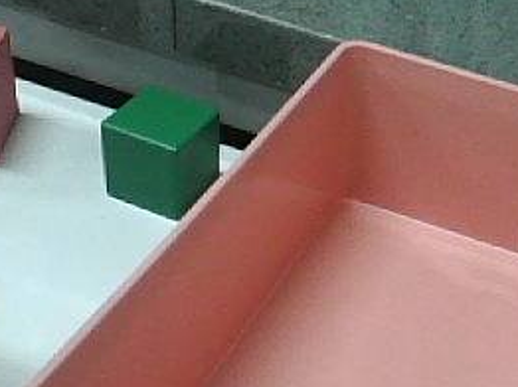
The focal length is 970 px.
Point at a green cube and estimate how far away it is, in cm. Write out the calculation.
Pixel: (163, 139)
Edges: (139, 204), (179, 95)
Apparent size = √((179 − 139)² + (204 − 95)²) = 116 px
True size ≈ 6.7 cm
Distance from the camera = focal length × true size / apparent size = 970 × 6.7 / 116 = 56.0 cm
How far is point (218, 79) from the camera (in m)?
0.584
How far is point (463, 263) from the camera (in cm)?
54.6
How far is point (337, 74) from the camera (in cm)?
50.8
